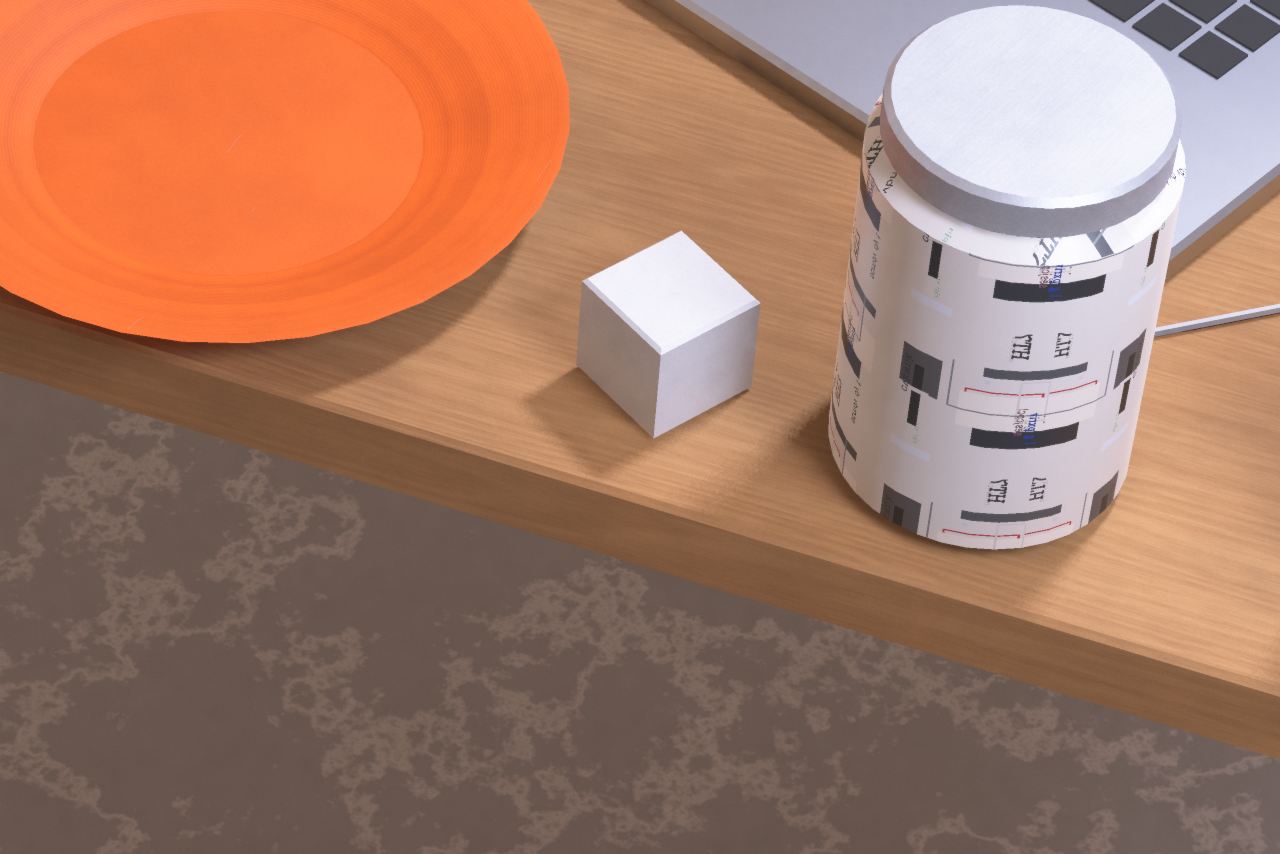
> The jar at (1005, 276) is less than 0.7 meters from camera, true? True or false?
False
> If you measured straight from the surface at (1137, 400) to the surface at (70, 198) with a ruler, what would you get? I need it in m.
0.3 meters
> How far from the camera would you say the surface at (91, 208) is? I need it in m.
1.4 meters
> how far between the surface at (1057, 356) and the surface at (614, 593)
I need it in m.
1.3 meters
> Please verify whether the lens is less than 0.9 meters from the block at (667, 333). True or false?
False
> I'd like to know which is nearer the camera: the surface at (1057, 356) or the surface at (817, 15).
The surface at (1057, 356)
